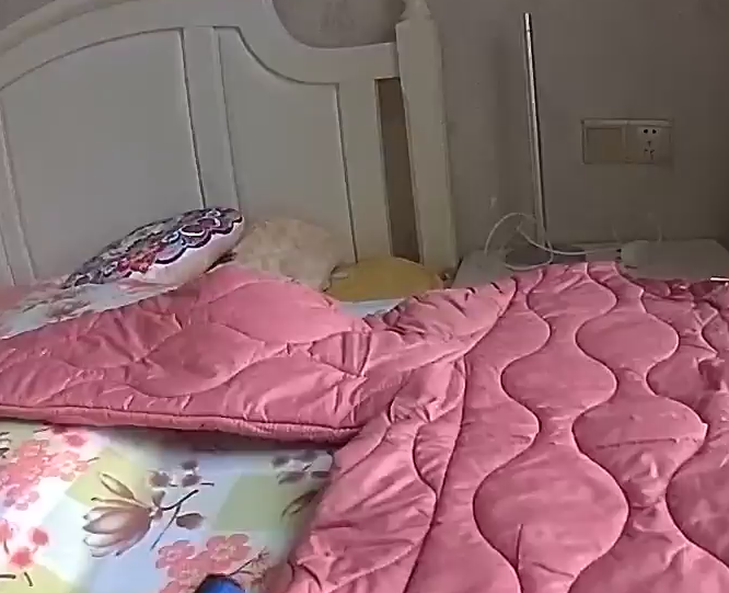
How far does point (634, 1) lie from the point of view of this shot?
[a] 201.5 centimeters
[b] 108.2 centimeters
[b]
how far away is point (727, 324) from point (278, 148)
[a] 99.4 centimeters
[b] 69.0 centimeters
[a]
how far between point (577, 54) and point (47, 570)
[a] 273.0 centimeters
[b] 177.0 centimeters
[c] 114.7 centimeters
[c]
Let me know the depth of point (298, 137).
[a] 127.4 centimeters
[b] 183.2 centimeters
[a]
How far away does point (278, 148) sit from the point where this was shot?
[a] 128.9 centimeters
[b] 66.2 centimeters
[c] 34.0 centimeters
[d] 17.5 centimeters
[a]
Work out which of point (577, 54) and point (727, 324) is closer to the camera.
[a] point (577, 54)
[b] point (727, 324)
[b]
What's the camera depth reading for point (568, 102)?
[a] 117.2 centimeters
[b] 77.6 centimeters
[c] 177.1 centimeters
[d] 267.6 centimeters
[a]
